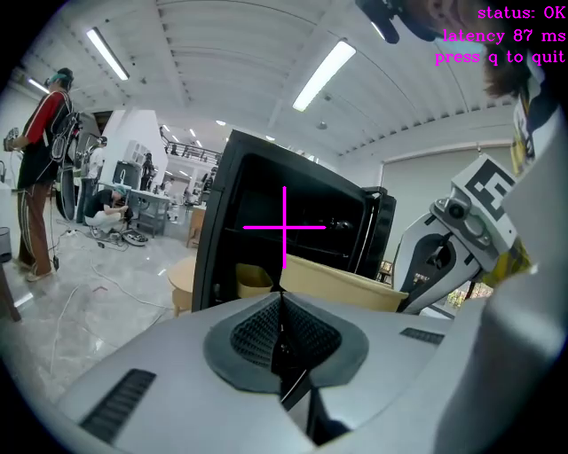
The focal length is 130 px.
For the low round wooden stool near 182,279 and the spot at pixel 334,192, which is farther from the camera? I'd go with the low round wooden stool near 182,279.
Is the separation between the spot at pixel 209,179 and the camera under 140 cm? no
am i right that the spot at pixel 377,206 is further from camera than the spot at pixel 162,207 no
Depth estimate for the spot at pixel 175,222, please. 253.1 cm or so.
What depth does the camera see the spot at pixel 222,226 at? 21.9 cm or so.
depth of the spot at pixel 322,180 24.9 cm or so.
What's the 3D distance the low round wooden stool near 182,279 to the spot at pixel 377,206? Close to 92.4 cm.
